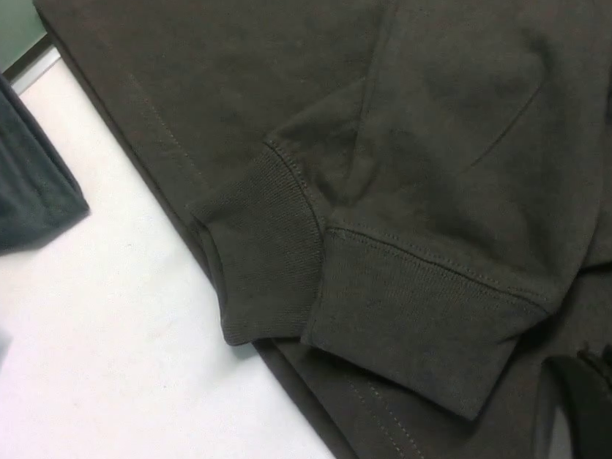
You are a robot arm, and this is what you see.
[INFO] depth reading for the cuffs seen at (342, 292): 28.4 cm
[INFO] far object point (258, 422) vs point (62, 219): point (62, 219)
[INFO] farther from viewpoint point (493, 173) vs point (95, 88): point (95, 88)
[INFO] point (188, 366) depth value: 30.8 cm
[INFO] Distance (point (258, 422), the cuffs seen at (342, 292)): 6.7 cm
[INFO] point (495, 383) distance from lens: 26.0 cm
